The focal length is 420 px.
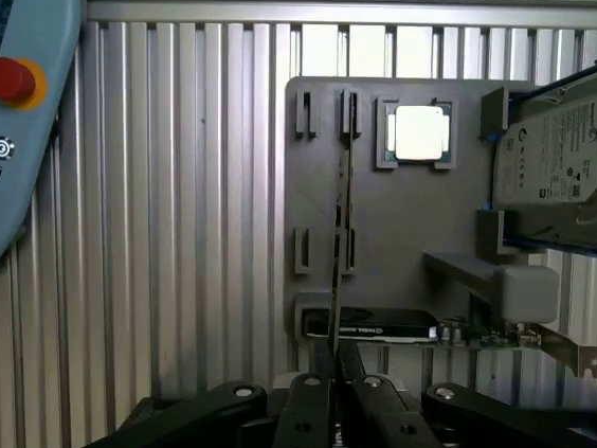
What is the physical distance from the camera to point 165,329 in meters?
0.355

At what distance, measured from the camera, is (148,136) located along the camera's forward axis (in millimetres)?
351

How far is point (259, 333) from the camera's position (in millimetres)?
358

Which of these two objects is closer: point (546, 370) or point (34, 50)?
point (34, 50)

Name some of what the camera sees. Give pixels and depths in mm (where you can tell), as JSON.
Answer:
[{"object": "ram", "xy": [340, 236]}, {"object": "hard drive", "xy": [568, 165], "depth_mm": 251}, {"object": "processor", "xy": [422, 133], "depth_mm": 331}]

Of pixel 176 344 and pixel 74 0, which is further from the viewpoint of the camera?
pixel 176 344

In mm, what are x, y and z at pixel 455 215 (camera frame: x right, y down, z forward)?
(131, -7, 348)

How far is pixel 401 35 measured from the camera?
0.348 metres

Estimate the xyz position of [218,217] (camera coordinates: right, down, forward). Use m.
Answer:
(-0.067, -0.005, 0.351)

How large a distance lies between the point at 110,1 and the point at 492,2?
12.62 inches

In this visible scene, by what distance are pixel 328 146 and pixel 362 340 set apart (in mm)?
158

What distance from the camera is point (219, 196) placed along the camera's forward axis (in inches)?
13.82

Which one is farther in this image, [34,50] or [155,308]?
[155,308]

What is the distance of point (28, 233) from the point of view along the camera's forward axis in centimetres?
34.8

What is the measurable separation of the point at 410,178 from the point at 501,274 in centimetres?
14.5

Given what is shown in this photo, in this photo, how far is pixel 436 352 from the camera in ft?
1.198

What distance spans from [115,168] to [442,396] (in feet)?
1.065

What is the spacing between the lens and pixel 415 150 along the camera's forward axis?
0.331 metres
